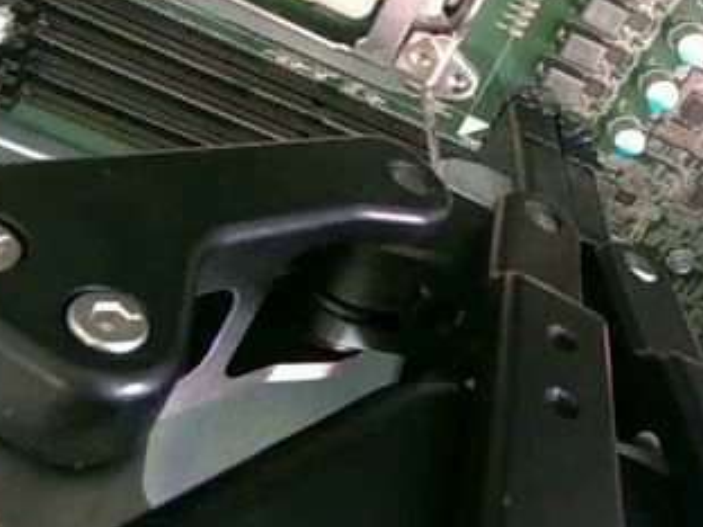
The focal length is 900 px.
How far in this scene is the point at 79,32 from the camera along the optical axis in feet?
0.729

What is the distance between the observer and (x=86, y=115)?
238 millimetres

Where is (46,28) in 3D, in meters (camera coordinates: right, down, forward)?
(-0.072, -0.057, 0.221)

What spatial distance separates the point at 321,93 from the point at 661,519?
0.162 meters

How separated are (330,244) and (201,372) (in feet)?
0.065

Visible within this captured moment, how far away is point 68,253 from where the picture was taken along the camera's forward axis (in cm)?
7.9

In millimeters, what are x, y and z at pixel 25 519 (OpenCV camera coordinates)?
(-24, 19, 71)

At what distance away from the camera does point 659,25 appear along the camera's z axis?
0.207 m

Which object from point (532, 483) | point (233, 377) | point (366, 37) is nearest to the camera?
point (532, 483)

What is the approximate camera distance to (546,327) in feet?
0.299

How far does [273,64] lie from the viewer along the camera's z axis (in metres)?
0.225

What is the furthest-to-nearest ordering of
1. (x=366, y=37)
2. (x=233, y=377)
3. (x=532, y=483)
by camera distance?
(x=366, y=37), (x=233, y=377), (x=532, y=483)

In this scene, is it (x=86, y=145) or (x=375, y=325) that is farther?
(x=86, y=145)

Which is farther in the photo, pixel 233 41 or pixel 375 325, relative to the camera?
pixel 233 41

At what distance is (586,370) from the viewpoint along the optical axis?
88 mm

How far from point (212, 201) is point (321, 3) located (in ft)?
0.413

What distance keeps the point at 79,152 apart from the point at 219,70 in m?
0.047

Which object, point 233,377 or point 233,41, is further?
point 233,41

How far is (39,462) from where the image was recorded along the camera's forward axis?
0.246 ft

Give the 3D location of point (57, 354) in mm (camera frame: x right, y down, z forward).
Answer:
(-22, 7, 71)

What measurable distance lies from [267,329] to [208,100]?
0.134 meters

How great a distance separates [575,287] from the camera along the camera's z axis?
0.348 ft

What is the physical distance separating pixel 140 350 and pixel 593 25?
0.160 m
